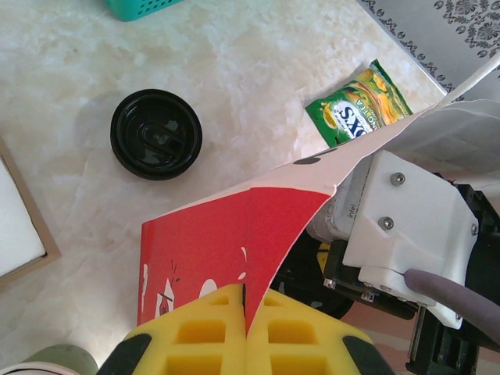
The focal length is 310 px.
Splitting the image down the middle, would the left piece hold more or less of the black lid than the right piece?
More.
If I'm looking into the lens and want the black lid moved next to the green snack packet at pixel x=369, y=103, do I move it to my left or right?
Left.
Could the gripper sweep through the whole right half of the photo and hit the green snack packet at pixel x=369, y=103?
Yes.
